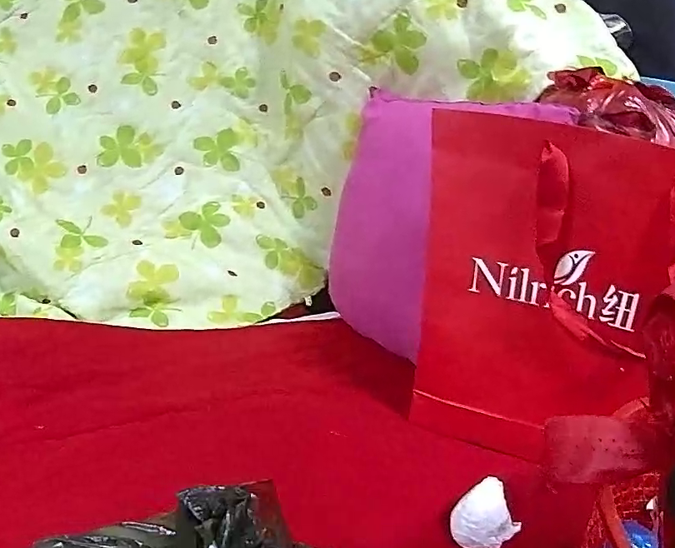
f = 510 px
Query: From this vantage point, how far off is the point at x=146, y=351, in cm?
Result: 72.7cm
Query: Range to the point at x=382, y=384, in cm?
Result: 63.6cm
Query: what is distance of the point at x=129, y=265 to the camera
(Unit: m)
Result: 0.893m
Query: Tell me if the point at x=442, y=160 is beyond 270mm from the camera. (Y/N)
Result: Y
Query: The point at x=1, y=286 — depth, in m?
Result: 0.894m
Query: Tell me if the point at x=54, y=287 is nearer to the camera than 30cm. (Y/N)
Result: N
